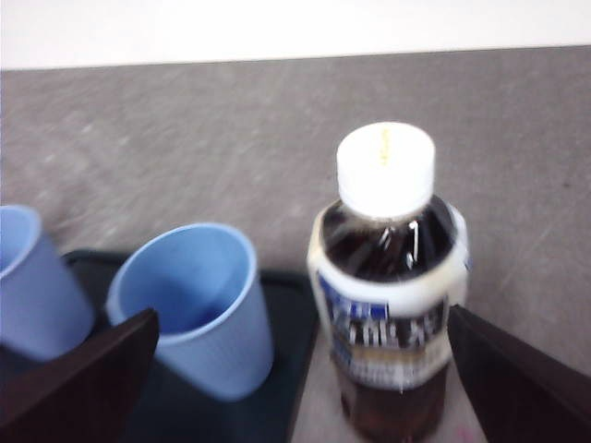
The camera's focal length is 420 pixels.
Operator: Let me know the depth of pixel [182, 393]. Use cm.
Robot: I'd estimate 29.5 centimetres.
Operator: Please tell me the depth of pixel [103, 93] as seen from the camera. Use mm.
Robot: About 641 millimetres.
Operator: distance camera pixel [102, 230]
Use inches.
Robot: It's about 16.9 inches away.
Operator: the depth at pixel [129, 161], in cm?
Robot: Roughly 50.8 centimetres from the viewpoint.
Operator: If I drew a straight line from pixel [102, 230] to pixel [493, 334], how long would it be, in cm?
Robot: Around 41.3 centimetres.
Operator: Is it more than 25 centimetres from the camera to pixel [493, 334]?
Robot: No
